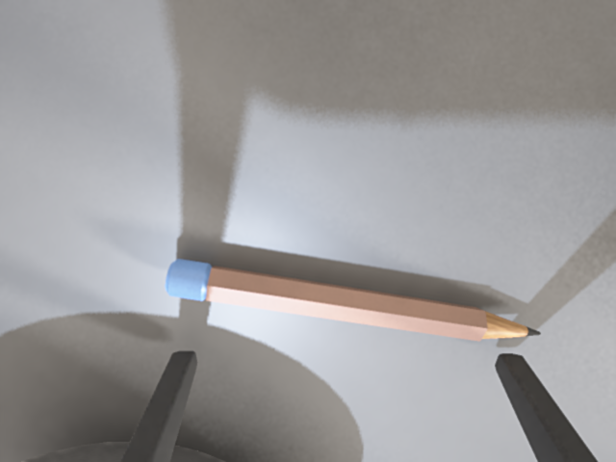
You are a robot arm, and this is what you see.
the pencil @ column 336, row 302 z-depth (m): 0.086
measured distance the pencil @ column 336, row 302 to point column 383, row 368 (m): 0.035
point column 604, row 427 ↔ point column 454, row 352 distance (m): 0.065
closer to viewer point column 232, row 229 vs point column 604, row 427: point column 232, row 229
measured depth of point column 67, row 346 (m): 0.104
